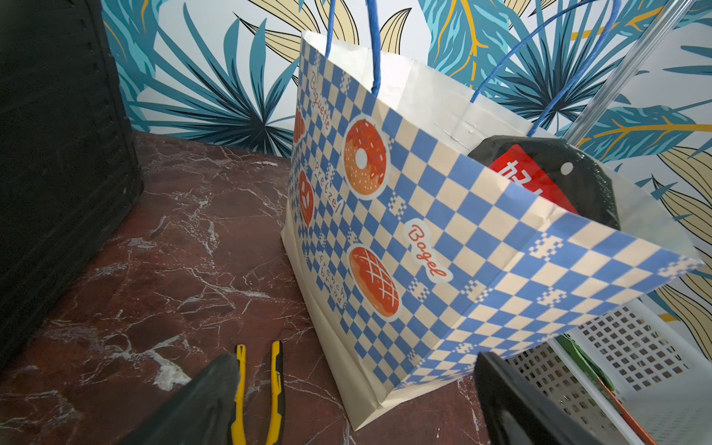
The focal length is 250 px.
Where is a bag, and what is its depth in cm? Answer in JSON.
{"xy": [443, 266], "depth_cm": 13.6}
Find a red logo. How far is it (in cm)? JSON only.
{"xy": [305, 187], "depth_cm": 25.0}
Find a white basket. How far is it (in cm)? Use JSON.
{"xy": [619, 337], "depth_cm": 40.4}
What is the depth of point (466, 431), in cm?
29.0
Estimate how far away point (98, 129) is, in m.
0.272
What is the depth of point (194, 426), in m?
0.072
